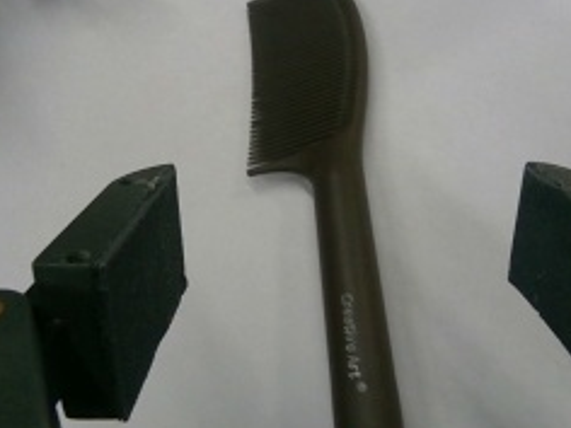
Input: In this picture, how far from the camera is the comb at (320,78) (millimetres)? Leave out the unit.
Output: 207
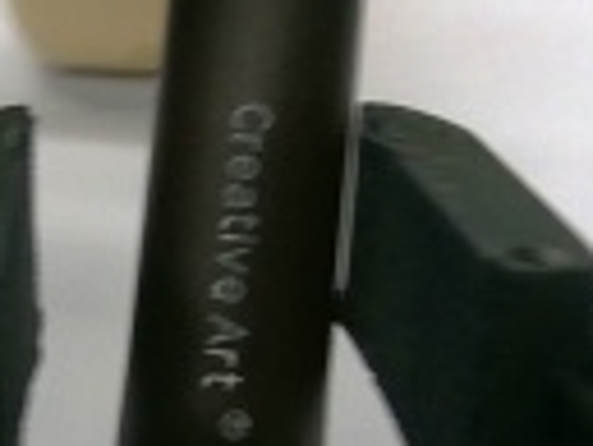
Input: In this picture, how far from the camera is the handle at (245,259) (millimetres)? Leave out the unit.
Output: 89
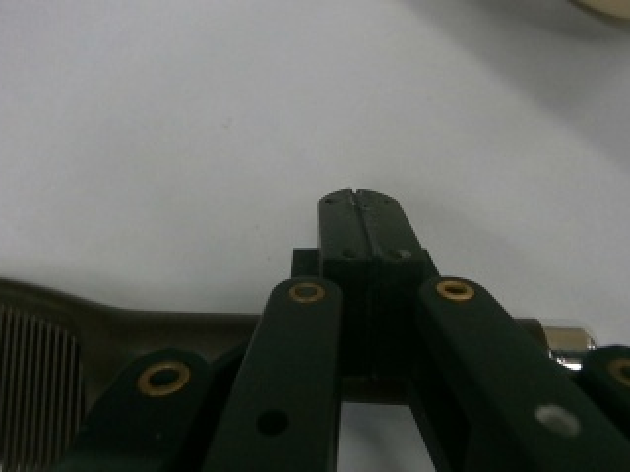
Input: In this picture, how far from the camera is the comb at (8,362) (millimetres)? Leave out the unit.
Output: 103
